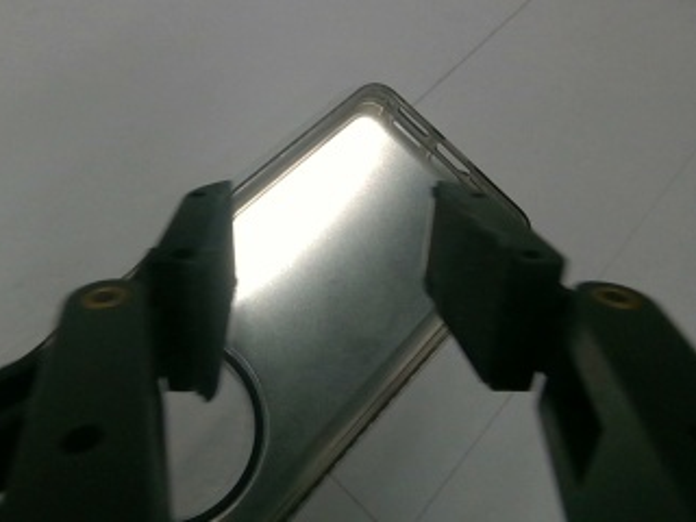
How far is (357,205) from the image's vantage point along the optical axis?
0.541ft

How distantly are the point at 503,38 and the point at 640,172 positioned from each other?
0.249ft

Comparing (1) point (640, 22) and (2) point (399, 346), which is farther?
(1) point (640, 22)

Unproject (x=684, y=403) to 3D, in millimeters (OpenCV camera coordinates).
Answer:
(41, 18, 62)

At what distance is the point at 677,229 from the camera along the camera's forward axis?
19.1 cm

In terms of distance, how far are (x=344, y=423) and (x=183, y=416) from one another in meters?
0.048

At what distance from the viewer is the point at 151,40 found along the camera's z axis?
0.542 ft

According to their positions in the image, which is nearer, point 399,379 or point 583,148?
point 399,379

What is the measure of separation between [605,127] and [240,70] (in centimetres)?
14.5

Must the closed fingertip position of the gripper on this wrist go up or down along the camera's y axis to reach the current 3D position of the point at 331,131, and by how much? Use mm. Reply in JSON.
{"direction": "up", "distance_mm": 42}

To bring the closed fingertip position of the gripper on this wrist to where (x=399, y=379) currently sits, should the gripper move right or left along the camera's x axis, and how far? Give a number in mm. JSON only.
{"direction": "right", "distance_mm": 22}

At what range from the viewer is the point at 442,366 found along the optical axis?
156 mm

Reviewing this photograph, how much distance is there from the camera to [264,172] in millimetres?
161

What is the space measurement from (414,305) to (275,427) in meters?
0.059

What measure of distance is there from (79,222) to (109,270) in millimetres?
19

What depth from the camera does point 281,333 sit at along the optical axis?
0.147 metres

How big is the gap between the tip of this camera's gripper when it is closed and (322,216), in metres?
0.055

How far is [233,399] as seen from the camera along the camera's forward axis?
139mm

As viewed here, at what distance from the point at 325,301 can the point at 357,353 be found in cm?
2.0

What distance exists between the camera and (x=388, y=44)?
0.612ft

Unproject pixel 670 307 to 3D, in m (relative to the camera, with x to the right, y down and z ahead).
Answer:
(0.115, 0.017, 0.180)

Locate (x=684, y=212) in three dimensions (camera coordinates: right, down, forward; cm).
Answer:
(12.8, -1.9, 19.4)

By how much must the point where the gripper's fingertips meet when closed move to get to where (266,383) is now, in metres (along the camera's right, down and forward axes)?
(-0.019, 0.042, 0.035)

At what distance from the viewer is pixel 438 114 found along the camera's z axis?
182mm

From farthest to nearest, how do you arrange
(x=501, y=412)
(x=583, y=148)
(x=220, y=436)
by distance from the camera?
1. (x=583, y=148)
2. (x=501, y=412)
3. (x=220, y=436)

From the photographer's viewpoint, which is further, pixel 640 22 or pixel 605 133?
pixel 640 22

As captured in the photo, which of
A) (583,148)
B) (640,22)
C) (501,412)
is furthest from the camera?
(640,22)
